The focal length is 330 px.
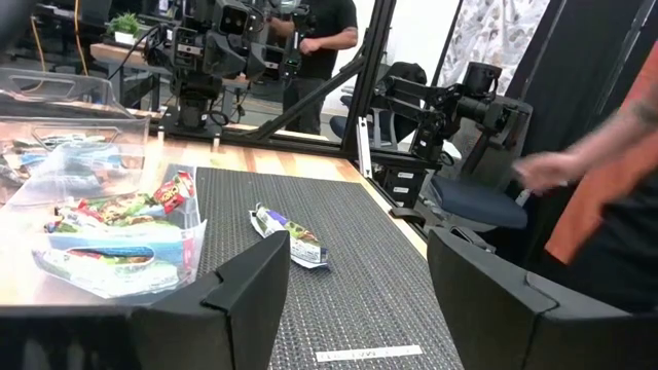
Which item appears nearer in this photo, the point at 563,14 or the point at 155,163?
the point at 155,163

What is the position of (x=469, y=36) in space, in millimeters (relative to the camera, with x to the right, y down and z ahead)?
(1147, -1264, 2748)

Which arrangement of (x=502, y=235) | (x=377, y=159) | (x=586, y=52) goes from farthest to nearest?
1. (x=502, y=235)
2. (x=586, y=52)
3. (x=377, y=159)

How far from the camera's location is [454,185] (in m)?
2.169

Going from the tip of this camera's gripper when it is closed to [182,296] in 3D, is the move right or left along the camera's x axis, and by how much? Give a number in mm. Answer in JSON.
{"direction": "left", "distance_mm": 39}

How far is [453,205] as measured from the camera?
1919mm

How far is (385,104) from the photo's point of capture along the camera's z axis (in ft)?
3.192

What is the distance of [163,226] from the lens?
0.347 meters

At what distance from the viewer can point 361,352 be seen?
0.299m

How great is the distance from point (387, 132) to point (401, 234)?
230.1 cm

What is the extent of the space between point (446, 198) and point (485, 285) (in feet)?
6.467

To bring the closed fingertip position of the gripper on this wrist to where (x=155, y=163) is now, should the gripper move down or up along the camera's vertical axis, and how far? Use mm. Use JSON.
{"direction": "up", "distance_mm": 60}

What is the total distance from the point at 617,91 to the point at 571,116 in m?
0.247

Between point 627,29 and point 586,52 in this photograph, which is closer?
point 627,29

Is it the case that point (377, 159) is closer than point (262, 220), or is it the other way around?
point (262, 220)

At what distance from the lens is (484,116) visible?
0.752 metres

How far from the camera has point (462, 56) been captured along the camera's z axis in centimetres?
280.6

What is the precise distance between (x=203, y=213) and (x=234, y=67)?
0.753 ft

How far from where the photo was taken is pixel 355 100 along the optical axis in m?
0.781

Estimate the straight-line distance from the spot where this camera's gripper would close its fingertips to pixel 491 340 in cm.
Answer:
4.7

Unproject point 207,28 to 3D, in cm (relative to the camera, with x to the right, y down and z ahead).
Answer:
(-21.0, -27.1, 55.9)

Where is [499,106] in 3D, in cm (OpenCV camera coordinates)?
(37.4, -18.3, 73.7)

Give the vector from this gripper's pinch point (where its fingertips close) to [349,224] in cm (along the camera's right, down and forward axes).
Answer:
(1.7, 3.7, 40.6)

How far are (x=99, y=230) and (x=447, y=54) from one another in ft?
10.640

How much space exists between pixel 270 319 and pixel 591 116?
7.139 ft

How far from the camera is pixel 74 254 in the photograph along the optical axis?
282 millimetres

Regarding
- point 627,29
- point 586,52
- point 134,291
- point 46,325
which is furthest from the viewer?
point 586,52
